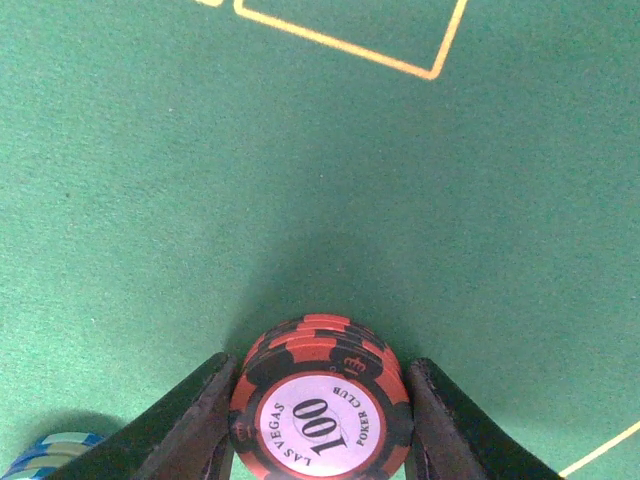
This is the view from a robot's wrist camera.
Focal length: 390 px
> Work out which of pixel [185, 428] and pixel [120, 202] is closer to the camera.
pixel [185, 428]
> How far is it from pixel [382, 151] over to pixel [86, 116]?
6.4 centimetres
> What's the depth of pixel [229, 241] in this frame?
8.9 centimetres
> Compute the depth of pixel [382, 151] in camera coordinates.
8.3 centimetres
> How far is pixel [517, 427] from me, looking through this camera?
9.9 centimetres
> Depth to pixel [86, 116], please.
8.3 centimetres
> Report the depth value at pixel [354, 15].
7.7 centimetres
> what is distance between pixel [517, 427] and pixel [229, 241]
8.6 centimetres
